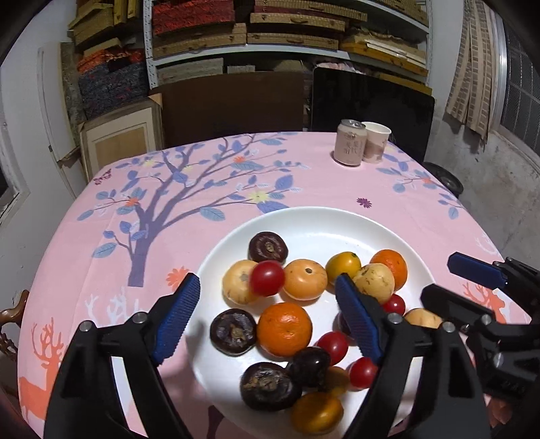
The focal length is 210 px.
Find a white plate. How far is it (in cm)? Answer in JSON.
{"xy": [303, 217], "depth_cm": 24.8}
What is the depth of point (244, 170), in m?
0.39
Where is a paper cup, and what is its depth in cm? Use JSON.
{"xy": [376, 142], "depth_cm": 37.8}
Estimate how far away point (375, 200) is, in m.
0.32
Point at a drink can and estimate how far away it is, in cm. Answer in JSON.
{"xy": [350, 144], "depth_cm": 37.1}
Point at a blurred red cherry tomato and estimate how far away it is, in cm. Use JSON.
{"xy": [266, 278], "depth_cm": 16.1}
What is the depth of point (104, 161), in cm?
97.3
